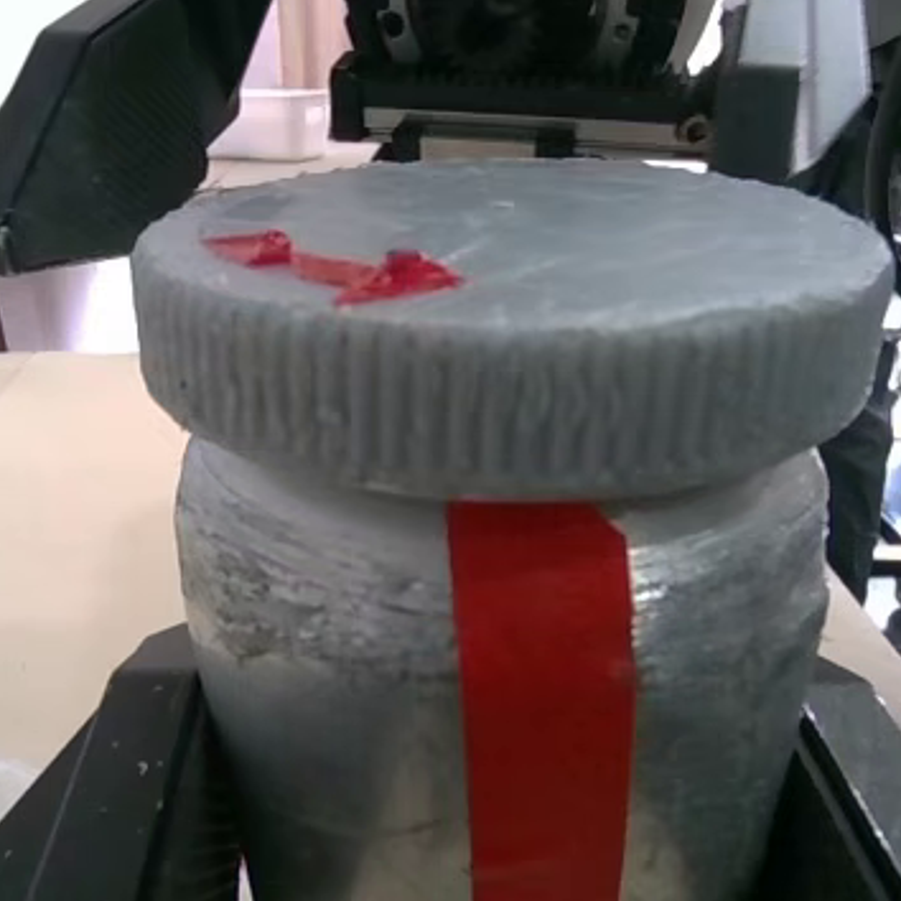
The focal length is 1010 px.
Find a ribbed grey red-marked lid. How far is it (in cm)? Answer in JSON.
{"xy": [655, 332], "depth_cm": 5.2}
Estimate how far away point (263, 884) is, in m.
0.076
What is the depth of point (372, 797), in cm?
6.3
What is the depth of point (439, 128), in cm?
15.6
